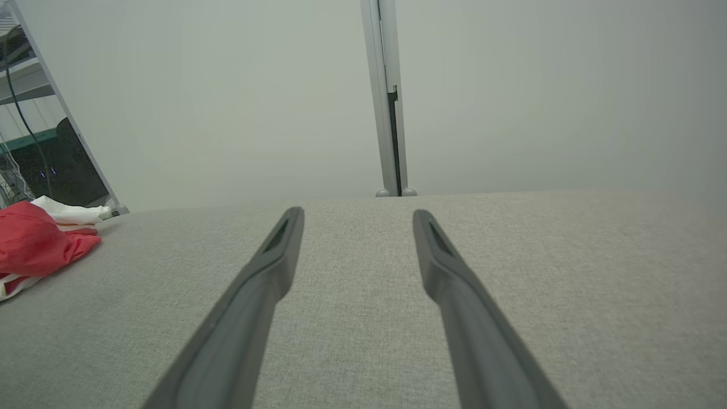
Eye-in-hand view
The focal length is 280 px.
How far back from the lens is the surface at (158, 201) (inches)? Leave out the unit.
37.5
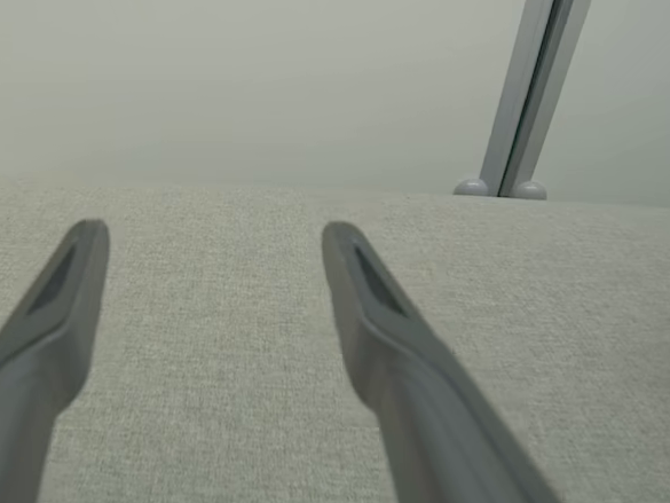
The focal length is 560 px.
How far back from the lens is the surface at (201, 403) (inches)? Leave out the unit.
9.2
